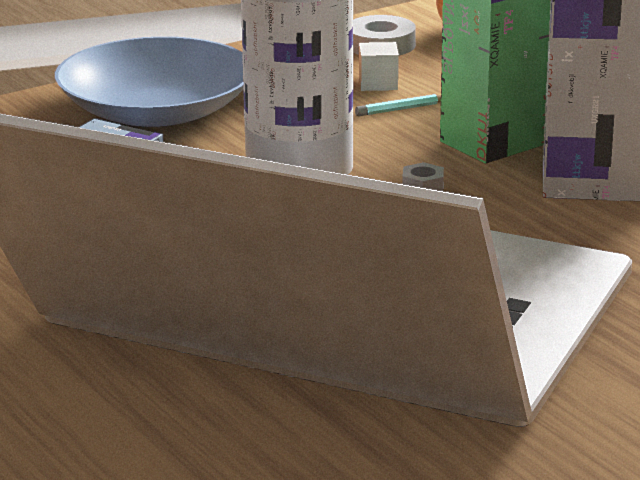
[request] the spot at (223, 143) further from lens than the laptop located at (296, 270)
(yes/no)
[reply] yes
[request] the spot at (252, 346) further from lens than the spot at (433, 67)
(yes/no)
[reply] no
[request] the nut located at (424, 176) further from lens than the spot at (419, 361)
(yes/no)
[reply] yes
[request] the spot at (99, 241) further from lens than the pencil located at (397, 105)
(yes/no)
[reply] no
